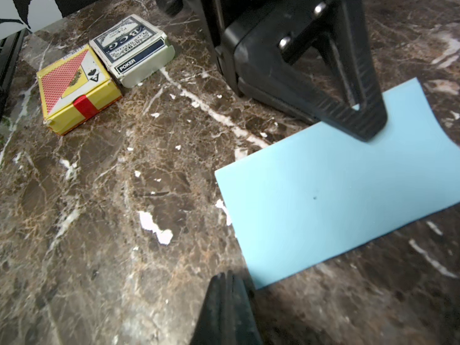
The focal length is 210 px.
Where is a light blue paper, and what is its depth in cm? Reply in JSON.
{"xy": [326, 191], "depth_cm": 10.8}
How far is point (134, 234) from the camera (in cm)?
12.8
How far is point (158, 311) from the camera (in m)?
0.10
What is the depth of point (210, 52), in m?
0.21
